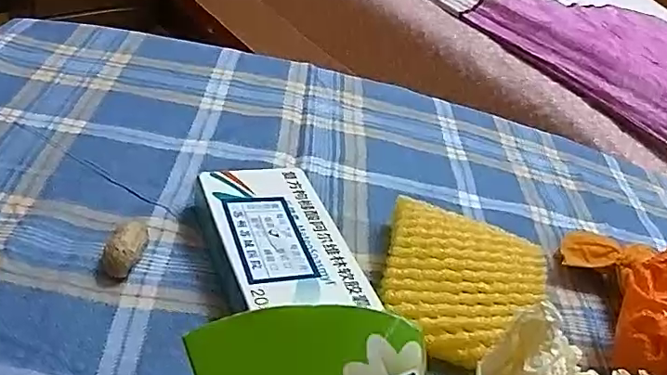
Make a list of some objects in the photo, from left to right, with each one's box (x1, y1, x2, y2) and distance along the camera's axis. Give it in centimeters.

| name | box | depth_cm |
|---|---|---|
| peanut | [100, 219, 150, 280] | 21.0 |
| yellow sponge | [379, 196, 546, 369] | 23.3 |

